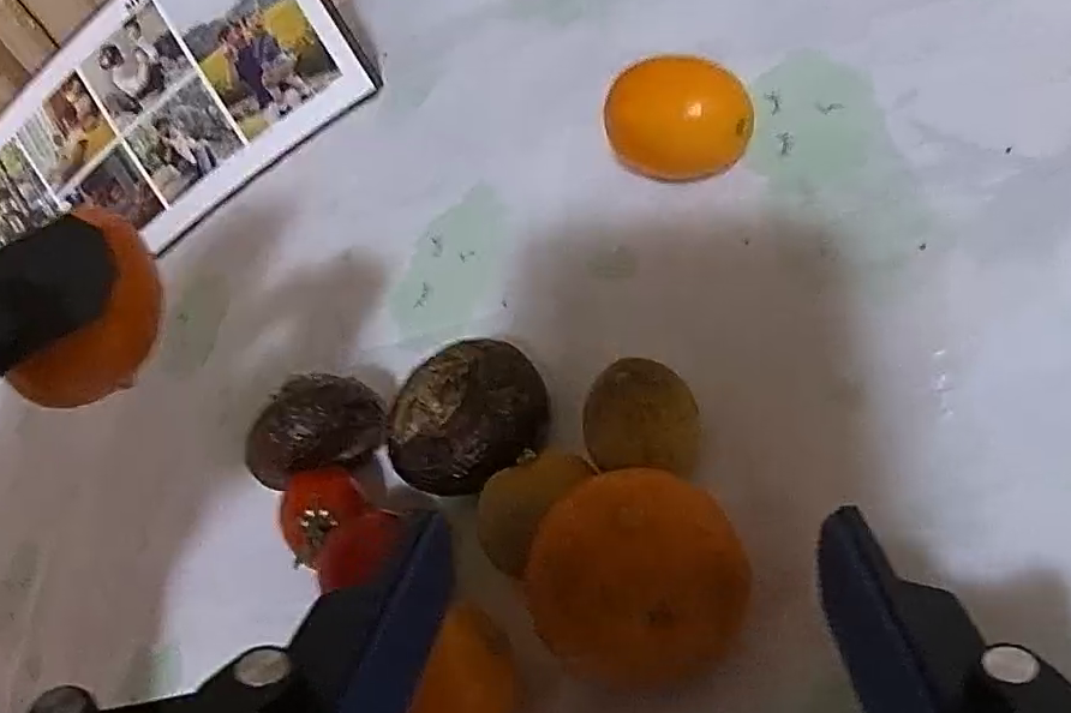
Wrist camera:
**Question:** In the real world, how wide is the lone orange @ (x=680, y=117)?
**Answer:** 4.4 centimetres wide.

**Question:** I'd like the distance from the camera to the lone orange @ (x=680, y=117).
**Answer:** The camera is 19.6 centimetres from the lone orange @ (x=680, y=117).

